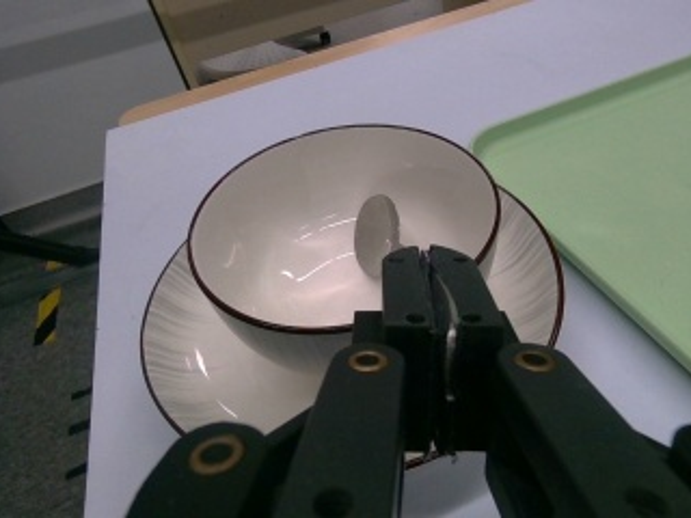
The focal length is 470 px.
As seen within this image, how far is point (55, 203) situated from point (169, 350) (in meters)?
1.460

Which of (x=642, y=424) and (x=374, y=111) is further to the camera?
(x=374, y=111)

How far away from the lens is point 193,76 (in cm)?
137.2

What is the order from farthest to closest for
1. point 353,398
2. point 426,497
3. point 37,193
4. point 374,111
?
point 37,193
point 374,111
point 426,497
point 353,398

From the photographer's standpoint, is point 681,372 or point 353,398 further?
point 681,372

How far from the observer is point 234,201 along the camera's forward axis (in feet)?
0.647

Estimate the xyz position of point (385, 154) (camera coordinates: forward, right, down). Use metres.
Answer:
(0.210, 0.018, -0.047)

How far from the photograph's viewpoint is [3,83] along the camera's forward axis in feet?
3.920

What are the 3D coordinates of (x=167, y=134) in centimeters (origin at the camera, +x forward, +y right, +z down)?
(40.6, -15.0, -10.5)

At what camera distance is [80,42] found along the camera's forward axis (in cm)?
120.8

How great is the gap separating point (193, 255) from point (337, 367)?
10.9cm

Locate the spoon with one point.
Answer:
(381, 227)

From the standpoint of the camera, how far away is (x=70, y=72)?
4.053 feet

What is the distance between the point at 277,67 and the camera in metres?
0.523

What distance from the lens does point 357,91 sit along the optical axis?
403mm

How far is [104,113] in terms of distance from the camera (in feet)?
4.331

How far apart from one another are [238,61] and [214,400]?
188.9 centimetres

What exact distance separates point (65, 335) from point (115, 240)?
101.0cm
